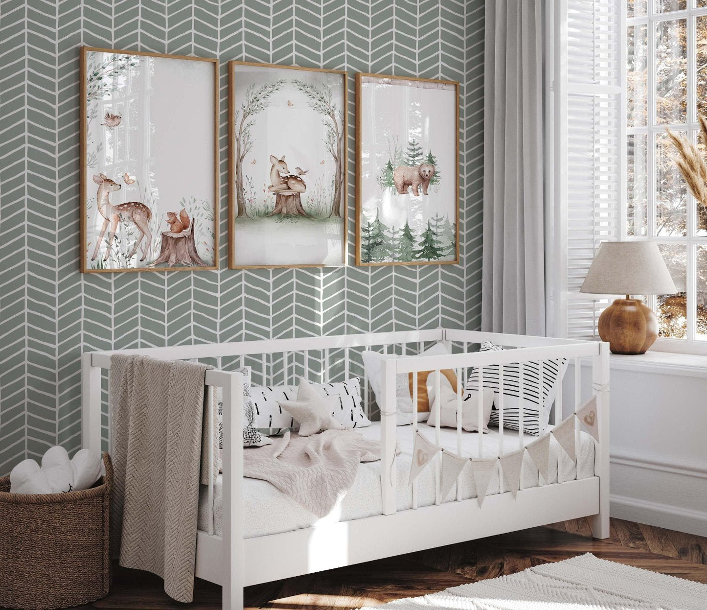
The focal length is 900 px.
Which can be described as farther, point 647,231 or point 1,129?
point 647,231

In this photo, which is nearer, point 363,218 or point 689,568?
point 689,568

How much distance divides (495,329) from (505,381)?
23.0 inches

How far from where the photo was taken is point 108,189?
3.12m

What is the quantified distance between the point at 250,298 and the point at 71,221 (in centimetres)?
73

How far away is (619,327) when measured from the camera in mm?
3553

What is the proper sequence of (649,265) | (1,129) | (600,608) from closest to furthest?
(600,608)
(1,129)
(649,265)

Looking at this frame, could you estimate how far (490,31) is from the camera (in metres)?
3.96

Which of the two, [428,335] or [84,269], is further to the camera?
[428,335]

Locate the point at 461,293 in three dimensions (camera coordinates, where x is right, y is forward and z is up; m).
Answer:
(0.48, 4.03, 0.05)

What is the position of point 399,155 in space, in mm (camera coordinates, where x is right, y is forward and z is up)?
(193, 3787, 632)

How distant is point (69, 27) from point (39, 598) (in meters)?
1.84

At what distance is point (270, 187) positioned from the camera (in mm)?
3457

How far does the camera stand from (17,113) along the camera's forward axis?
9.71 ft

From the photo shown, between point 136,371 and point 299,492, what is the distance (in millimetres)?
607

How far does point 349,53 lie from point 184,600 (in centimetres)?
224

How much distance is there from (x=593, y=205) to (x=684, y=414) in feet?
3.22

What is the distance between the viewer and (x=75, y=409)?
10.1 ft

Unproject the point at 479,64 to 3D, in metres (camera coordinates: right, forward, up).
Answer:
(0.57, 4.04, 1.08)

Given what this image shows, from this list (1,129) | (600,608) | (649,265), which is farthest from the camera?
(649,265)

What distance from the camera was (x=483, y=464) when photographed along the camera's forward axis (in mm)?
2855

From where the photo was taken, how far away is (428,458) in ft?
8.81

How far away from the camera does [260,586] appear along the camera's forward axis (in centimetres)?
273
